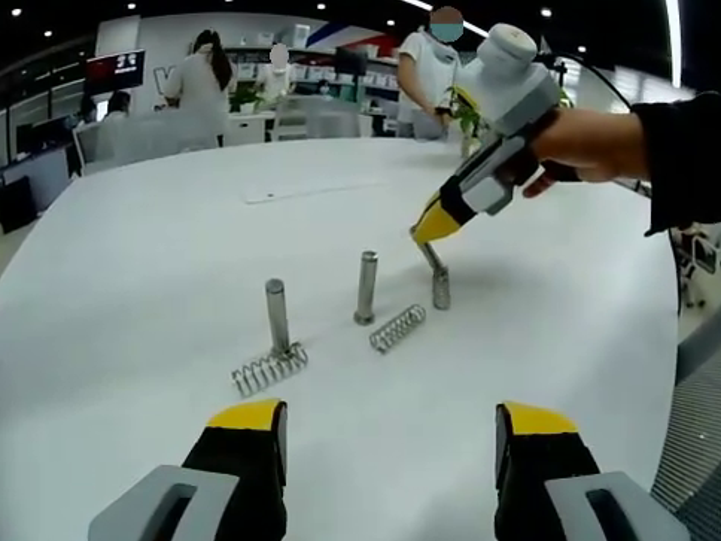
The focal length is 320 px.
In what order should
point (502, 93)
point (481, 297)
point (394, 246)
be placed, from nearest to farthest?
1. point (502, 93)
2. point (481, 297)
3. point (394, 246)

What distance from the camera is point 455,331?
0.242 m

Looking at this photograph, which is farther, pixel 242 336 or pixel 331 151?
pixel 331 151

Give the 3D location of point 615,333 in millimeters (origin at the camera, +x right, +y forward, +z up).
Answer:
(252, 235, -66)

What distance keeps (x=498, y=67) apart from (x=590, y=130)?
0.084 metres

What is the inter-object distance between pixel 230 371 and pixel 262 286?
10.2cm

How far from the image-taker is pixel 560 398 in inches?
6.93

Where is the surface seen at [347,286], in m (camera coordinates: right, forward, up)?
(-0.012, 0.289, -0.015)

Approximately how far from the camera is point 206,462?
6.8 centimetres

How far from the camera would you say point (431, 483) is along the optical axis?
133 millimetres

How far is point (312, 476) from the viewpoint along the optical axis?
13.6cm

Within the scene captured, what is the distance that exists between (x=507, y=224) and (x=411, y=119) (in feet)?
4.074

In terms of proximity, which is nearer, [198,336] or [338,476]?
[338,476]

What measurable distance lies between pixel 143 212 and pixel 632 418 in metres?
0.650

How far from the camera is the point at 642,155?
15.6 cm

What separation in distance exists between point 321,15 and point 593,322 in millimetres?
6420

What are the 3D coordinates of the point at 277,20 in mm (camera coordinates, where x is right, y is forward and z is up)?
(-1654, 4206, 4419)

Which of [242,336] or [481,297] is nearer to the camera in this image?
[242,336]

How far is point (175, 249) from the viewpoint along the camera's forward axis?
32.6 cm

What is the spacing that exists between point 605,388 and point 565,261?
237 mm

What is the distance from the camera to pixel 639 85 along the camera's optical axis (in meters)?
2.932

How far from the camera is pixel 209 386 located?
177 mm

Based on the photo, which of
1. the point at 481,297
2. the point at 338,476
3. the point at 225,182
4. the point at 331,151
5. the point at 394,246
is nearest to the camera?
the point at 338,476
